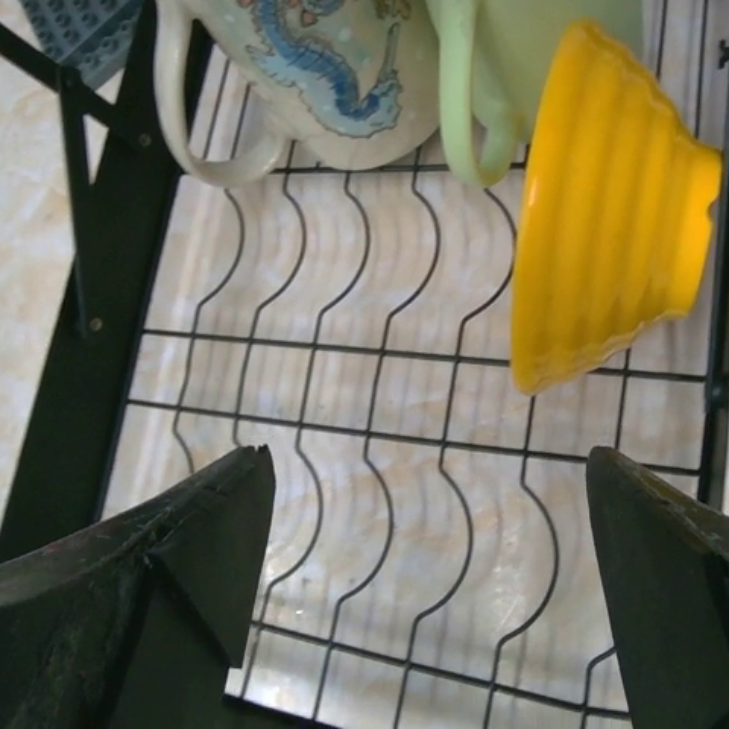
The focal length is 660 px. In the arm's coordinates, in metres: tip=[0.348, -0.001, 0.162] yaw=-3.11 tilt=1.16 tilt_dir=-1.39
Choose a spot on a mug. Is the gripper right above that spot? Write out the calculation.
Mug: pixel (336, 56)
Where the gripper would land: (539, 502)
Gap right in the picture ≈ -0.053 m
Gap up in the picture ≈ 0.161 m
Picture right, in the arm's axes = (cos(yaw), sin(yaw)) = (cos(-3.11), sin(-3.11)) = (-1.000, -0.032)
Picture up, in the arm's axes = (-sin(yaw), cos(yaw)) = (0.032, -1.000)
Move = gap right * picture right + gap up * picture up = -0.053 * (-1.000, -0.032) + 0.161 * (0.032, -1.000) = (0.058, -0.159) m
New position = tip + move = (0.348, -0.001) + (0.058, -0.159) = (0.406, -0.160) m
Length of the move = sqrt(0.058^2 + (-0.159)^2) = 0.169 m
Lined up (within 0.02 m)? 0.169 >= 0.02, so no
